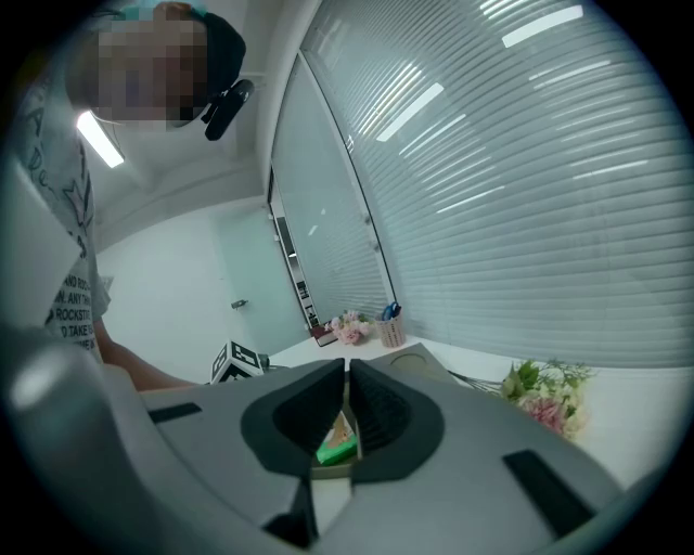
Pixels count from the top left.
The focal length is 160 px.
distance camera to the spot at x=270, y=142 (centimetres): 121.5
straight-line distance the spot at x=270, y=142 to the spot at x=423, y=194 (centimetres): 166.1
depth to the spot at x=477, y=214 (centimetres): 27.8
